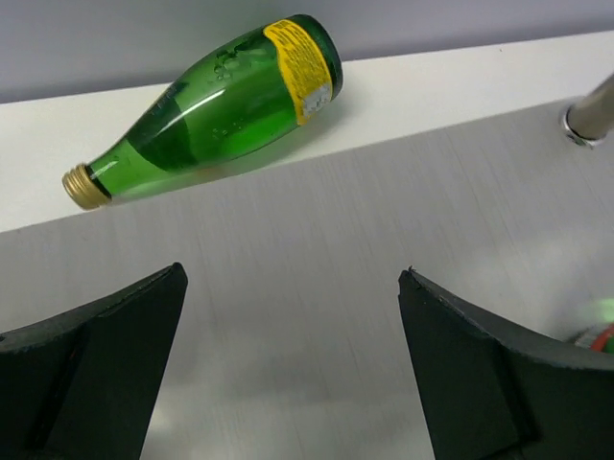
**Wider than 10 centimetres? I mean the green bottle at x=263, y=83. Answer yes or no.**
no

**Let me know the depth of the green bottle at x=263, y=83. Spell it out.**
twenty-one centimetres

**Tell me how long the green bottle at x=263, y=83 is, end to end. Spell it out.**
eighteen centimetres

